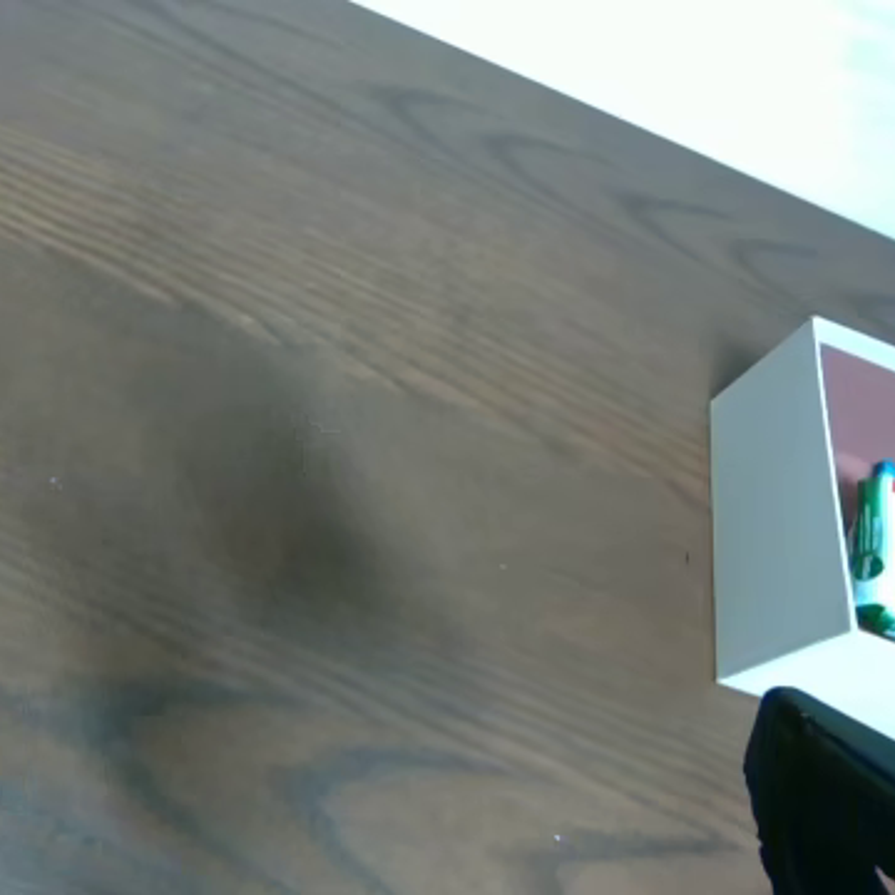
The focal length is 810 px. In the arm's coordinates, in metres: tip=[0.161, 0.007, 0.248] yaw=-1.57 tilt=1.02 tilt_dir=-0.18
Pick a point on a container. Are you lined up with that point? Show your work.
Container: pixel (776, 533)
Where the gripper would land if lowered vertically: (150, 867)
Gap right in the image ≈ 0.288 m
Gap up in the image ≈ 0.156 m
Image right, in the arm's axes = (cos(yaw), sin(yaw)) = (cos(-1.57), sin(-1.57)) = (0.001, -1.000)
Image up, in the arm's axes = (-sin(yaw), cos(yaw)) = (1.000, 0.001)
Move = gap right × image right + gap up × image up = 0.288 × (0.001, -1.000) + 0.156 × (1.000, 0.001) = (0.156, -0.288) m
Target = tip + move = (0.161, 0.007) + (0.156, -0.288) = (0.317, -0.281) m
Distance to move = √(0.156² + (-0.288)²) = 0.328 m
Lined up (within 0.02 m)? 0.328 ≥ 0.02, so no
